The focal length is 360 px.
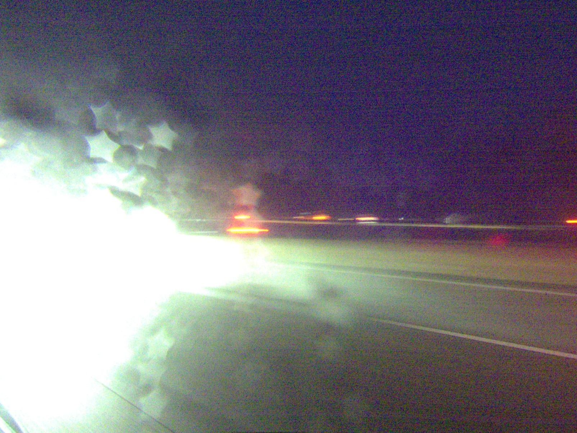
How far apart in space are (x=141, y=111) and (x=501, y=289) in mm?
8726

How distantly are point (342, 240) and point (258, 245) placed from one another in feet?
12.4

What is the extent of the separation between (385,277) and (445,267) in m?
1.55

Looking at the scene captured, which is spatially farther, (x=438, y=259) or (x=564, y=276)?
(x=438, y=259)

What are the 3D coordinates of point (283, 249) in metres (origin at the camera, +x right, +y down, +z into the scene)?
(-0.20, 1.17, 13.33)

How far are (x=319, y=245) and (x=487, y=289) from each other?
5.23m

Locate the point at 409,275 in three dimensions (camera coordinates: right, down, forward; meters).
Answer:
(3.31, 1.58, 10.06)

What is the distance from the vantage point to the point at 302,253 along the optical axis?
41.9 ft

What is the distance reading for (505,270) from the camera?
8850 millimetres

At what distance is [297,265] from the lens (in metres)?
12.2

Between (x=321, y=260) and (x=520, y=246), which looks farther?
(x=321, y=260)

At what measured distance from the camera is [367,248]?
11.2m

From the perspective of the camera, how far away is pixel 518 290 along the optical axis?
779cm

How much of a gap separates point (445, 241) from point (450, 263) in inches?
105

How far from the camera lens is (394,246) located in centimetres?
1070

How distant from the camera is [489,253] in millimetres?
9165

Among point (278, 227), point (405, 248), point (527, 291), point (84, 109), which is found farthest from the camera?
point (278, 227)

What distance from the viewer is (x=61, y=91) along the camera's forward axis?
4.44ft

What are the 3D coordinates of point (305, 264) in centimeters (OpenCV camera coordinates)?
(57, 156, 1205)

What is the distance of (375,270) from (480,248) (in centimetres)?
280

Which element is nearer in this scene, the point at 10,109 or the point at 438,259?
the point at 10,109

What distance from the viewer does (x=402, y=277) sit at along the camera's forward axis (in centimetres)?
928

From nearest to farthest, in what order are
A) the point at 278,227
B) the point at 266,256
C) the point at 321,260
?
the point at 321,260
the point at 266,256
the point at 278,227
